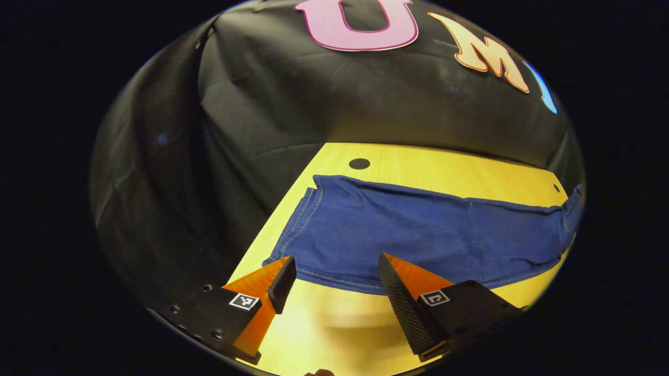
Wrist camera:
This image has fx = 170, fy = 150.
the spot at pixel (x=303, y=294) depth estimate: 0.177 metres
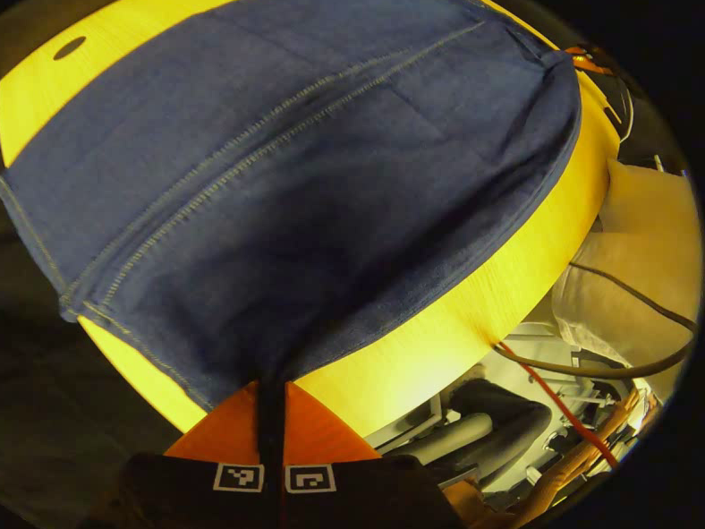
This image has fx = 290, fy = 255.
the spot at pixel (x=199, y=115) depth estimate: 0.150 metres
